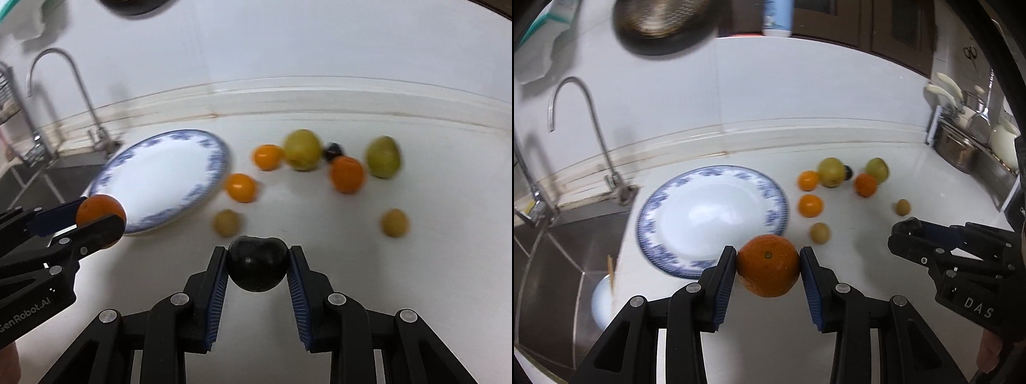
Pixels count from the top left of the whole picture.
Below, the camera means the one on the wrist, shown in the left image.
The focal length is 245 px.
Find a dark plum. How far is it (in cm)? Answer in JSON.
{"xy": [256, 263], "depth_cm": 10.6}
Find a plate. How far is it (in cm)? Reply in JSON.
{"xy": [162, 176], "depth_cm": 32.2}
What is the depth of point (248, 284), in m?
0.107
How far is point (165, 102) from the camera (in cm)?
44.1
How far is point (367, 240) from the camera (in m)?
0.211
